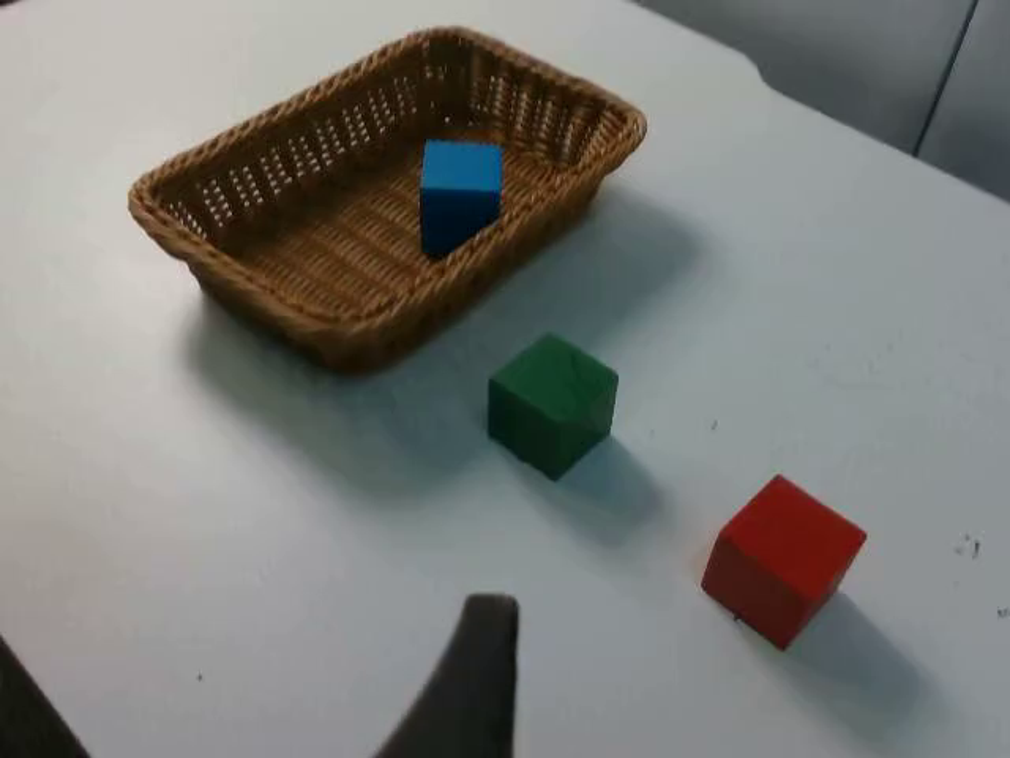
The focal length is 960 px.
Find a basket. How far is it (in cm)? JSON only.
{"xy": [355, 316], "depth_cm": 49.9}
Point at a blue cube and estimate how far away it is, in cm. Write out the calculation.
Position in the image: (460, 190)
Endpoints: (420, 198), (501, 198)
Apparent size = 501 - 420 = 81 px
Real size ~ 4.9 cm
Depth = focal length * real size / apparent size = 960 * 4.9 / 81 = 58.1 cm
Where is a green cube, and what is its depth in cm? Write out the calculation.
Position in the image: (551, 403)
Endpoints: (513, 454), (587, 354)
Apparent size = sqrt((587 - 513)**2 + (454 - 354)**2) = 124 px
Real size ~ 6.8 cm
Depth = focal length * real size / apparent size = 960 * 6.8 / 124 = 52.6 cm
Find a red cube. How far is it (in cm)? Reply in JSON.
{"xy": [781, 556], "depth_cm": 43.4}
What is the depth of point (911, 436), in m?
0.552
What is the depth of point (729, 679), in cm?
44.9
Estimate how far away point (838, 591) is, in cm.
48.2
